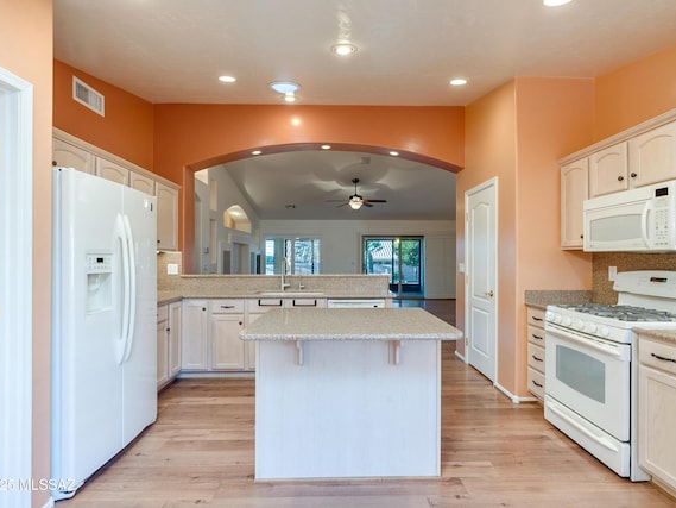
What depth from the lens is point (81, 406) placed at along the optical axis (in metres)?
2.14

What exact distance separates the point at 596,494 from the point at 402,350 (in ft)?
4.14

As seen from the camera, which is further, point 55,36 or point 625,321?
point 55,36

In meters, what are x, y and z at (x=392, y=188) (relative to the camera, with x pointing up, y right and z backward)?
(1.53, 1.29, -9.28)

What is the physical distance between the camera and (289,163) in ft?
26.3

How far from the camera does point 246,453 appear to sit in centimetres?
255

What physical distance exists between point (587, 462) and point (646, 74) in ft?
9.21

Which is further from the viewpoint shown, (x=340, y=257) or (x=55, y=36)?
(x=340, y=257)

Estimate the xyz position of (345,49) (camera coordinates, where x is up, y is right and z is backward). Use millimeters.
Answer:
(1531, 56, -2976)

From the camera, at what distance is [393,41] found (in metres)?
2.84

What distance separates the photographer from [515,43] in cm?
284

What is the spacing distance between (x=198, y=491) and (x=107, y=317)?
1.10 metres

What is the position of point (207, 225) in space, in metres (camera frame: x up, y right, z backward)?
(0.49, -2.25, -6.94)

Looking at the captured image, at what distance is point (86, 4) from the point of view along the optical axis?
245cm

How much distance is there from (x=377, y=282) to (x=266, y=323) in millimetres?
2417

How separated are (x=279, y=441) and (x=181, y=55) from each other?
2864 millimetres

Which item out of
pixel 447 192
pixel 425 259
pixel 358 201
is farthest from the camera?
pixel 425 259

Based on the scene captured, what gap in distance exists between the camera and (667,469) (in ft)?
6.33

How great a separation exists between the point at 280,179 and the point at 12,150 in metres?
7.14

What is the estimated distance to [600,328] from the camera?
231cm

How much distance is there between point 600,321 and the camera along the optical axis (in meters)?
2.33

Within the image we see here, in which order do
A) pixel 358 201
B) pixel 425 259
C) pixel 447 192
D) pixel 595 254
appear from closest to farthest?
pixel 595 254, pixel 358 201, pixel 447 192, pixel 425 259
